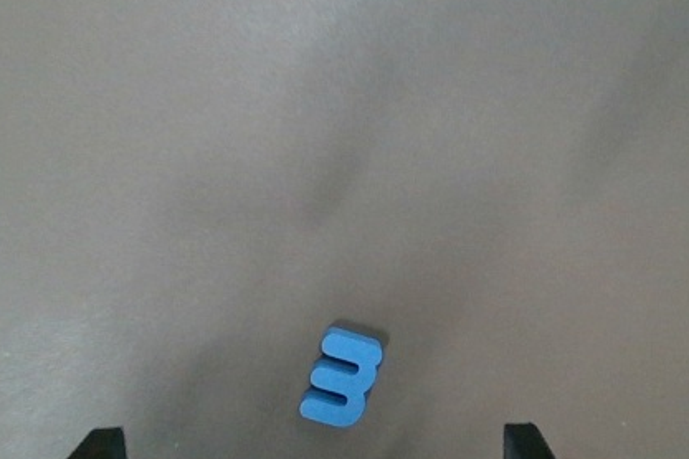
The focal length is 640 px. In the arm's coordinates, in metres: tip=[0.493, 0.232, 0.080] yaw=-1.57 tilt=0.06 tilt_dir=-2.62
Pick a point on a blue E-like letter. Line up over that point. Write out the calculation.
Blue E-like letter: pixel (342, 377)
Where the gripper would land: (322, 319)
Offset right in the image ~ 0.007 m
Offset up in the image ~ -0.020 m
Image right, in the arm's axes = (cos(yaw), sin(yaw)) = (cos(-1.57), sin(-1.57)) = (0.001, -1.000)
Image up, in the arm's axes = (-sin(yaw), cos(yaw)) = (1.000, 0.001)
Move = offset right * image right + offset up * image up = 0.007 * (0.001, -1.000) + (-0.020) * (1.000, 0.001) = (-0.020, -0.007) m
Goal = tip + move = (0.493, 0.232) + (-0.020, -0.007) = (0.473, 0.225) m
Distance to move = sqrt((-0.020)**2 + (-0.007)**2) = 0.021 m
Already lined up (within 0.02 m)? 0.021 >= 0.02, so no
